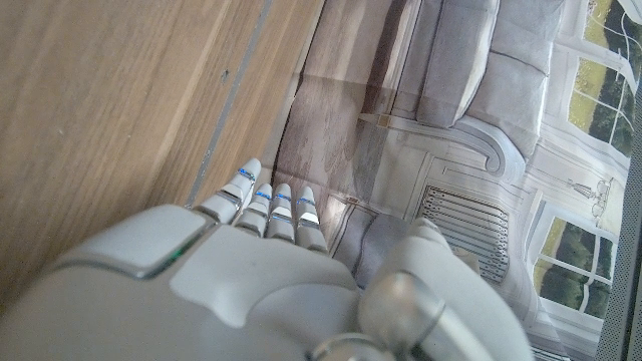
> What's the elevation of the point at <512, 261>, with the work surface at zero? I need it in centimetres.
56.1
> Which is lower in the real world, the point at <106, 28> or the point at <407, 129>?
point at <106, 28>
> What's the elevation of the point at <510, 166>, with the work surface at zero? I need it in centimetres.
51.0
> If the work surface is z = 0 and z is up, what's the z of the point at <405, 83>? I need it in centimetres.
25.2
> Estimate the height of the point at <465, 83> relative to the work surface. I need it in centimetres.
36.9
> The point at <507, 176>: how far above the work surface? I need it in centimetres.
51.1
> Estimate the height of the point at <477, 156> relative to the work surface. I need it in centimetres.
43.1
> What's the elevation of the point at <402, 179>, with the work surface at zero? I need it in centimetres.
31.8
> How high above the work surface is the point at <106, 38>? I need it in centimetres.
0.0
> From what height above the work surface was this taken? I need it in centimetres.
12.3
